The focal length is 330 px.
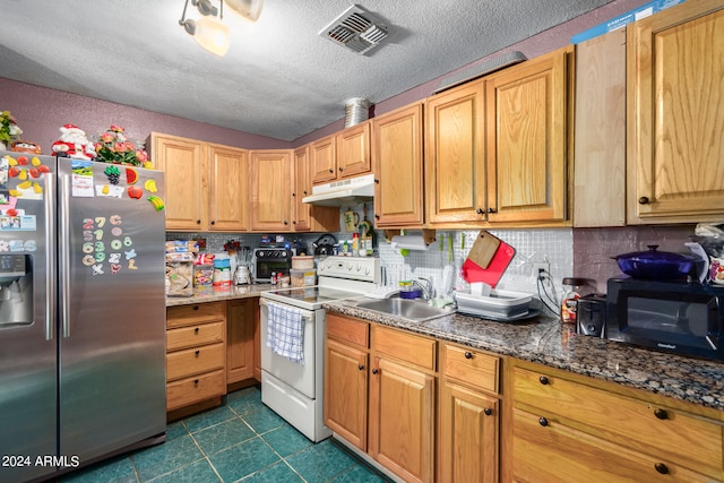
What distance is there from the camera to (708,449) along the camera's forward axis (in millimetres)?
899

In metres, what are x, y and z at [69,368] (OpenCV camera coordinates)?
(-1.64, 0.71, 1.84)

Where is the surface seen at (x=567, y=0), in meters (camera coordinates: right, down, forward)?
(1.01, -1.19, 1.61)

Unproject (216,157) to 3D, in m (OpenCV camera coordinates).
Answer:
(-1.30, -0.75, 2.93)

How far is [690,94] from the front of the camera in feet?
3.81

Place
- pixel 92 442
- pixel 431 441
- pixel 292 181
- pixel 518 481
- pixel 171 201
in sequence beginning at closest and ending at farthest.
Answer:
pixel 518 481 < pixel 431 441 < pixel 92 442 < pixel 171 201 < pixel 292 181

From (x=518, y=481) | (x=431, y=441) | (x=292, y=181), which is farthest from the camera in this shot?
(x=292, y=181)

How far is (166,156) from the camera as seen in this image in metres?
2.66

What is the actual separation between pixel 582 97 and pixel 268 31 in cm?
161

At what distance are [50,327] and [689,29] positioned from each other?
317 cm

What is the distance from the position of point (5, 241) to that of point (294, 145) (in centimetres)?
264

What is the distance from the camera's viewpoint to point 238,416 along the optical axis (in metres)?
2.46

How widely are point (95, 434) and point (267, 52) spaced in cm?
250

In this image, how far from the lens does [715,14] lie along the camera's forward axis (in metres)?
1.12

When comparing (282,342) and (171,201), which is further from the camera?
(171,201)

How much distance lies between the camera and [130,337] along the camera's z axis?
204 centimetres

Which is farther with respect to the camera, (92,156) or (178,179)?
(178,179)

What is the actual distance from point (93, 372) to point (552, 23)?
10.7ft

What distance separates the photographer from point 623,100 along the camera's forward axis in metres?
1.31

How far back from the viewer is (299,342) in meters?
2.17

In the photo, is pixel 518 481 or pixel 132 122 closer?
pixel 518 481

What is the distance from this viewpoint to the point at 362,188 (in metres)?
2.36

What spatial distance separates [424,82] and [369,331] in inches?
72.4
